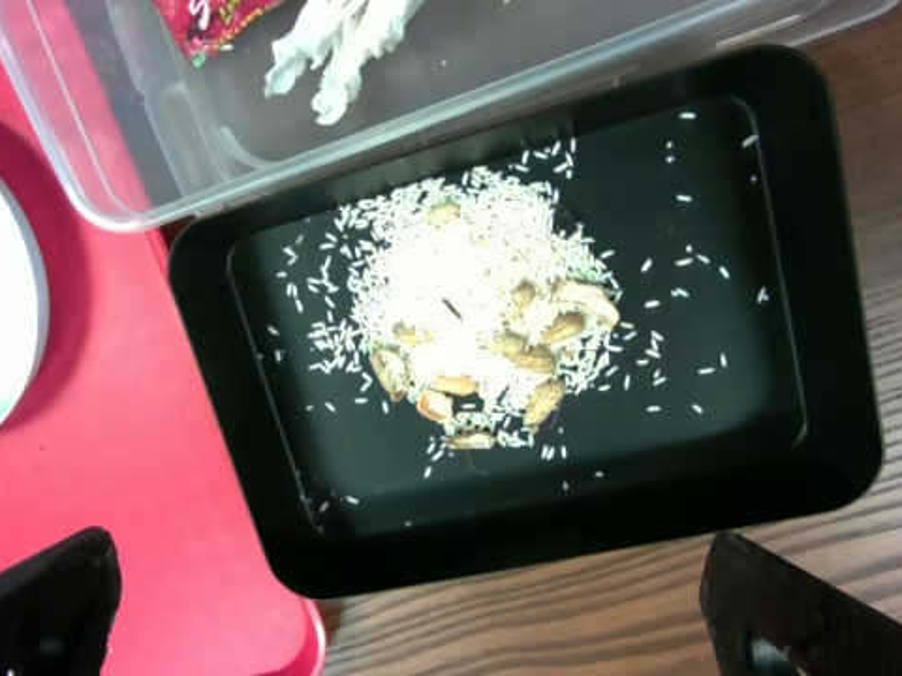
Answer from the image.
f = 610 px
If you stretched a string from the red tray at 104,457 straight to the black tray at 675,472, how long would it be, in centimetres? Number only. 29.7
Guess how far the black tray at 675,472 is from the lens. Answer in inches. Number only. 11.4
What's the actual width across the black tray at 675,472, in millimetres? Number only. 271
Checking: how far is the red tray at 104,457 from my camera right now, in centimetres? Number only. 33.2
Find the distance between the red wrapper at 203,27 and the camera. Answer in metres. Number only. 0.263
